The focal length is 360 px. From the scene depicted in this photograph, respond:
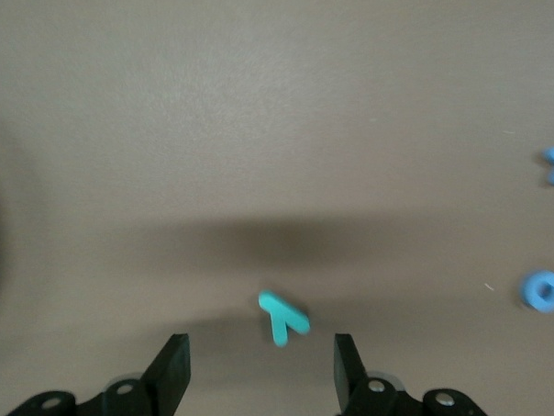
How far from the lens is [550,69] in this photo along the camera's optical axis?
21.0cm

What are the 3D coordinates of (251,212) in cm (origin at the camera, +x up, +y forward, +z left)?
(-0.3, 20.7, 1.5)

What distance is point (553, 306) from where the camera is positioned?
0.739 feet

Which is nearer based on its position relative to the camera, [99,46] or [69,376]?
[99,46]

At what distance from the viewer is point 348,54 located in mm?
200

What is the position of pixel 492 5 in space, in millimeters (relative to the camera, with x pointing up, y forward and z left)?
(116, 202, -124)

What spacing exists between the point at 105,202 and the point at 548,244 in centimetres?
27.4

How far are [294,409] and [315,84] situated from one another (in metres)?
0.200

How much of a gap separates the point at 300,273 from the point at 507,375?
16.1 cm

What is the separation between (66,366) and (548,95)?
33.2 centimetres

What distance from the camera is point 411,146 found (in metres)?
0.209

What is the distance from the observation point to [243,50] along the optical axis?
0.642 ft

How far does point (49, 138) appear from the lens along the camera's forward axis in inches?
7.63

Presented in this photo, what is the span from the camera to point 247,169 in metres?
0.204

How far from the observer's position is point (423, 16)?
7.89 inches

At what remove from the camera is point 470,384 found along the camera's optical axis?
0.761ft

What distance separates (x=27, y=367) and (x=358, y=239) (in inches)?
8.25

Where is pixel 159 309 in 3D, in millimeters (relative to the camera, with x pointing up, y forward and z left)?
(-60, 210, 70)

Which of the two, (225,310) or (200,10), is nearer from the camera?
(200,10)

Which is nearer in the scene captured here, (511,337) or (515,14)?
(515,14)

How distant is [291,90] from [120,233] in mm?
126
